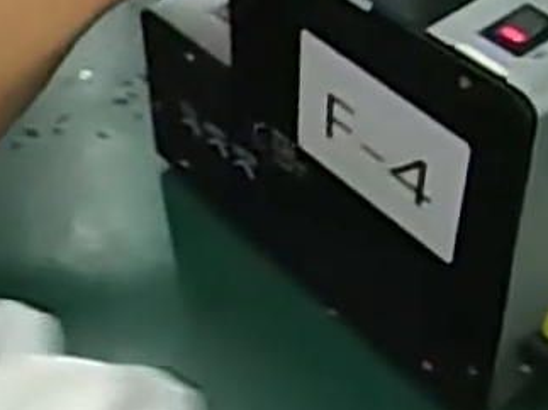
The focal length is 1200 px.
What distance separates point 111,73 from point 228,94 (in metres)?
0.14

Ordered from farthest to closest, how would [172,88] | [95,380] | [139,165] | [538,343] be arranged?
[139,165] → [172,88] → [538,343] → [95,380]

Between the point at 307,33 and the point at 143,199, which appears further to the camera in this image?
the point at 143,199

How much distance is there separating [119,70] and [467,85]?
261 mm

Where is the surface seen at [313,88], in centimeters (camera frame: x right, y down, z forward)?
(1.2, -3.7, 37.9)

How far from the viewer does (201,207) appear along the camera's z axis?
0.48m

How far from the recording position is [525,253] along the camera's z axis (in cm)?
34.7

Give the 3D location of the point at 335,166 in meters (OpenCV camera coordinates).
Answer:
(0.020, -0.013, 0.397)

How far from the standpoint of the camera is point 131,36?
551mm

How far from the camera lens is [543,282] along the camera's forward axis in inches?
14.66

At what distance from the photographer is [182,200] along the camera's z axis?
0.49 m

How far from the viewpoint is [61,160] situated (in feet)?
1.70

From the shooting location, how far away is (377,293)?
16.58 inches

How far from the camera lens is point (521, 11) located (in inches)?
13.03

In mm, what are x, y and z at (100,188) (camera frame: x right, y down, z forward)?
(-73, -7, 504)

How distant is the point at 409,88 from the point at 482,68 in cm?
2.8

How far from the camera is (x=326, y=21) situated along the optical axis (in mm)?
357

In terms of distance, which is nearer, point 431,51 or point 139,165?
point 431,51

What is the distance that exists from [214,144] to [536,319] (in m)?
0.14

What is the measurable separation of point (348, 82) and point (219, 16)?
100mm

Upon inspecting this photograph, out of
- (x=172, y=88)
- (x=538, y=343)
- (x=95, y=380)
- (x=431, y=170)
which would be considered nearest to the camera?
(x=95, y=380)

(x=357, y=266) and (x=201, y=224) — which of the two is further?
(x=201, y=224)

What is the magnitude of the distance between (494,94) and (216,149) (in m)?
0.16
